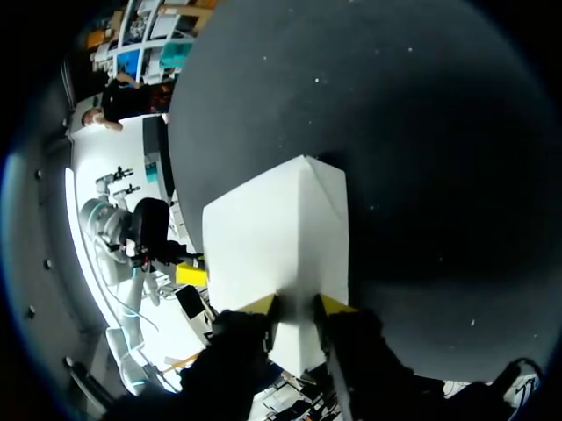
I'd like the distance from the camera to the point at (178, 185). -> 62.4 centimetres
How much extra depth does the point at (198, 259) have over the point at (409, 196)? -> 15.9 centimetres
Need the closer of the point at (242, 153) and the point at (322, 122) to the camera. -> the point at (322, 122)
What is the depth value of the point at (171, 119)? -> 53.0 centimetres
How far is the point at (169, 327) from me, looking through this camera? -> 225.2 centimetres
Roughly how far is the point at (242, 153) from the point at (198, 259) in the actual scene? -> 17.1 centimetres
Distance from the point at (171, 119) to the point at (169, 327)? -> 323.0 centimetres
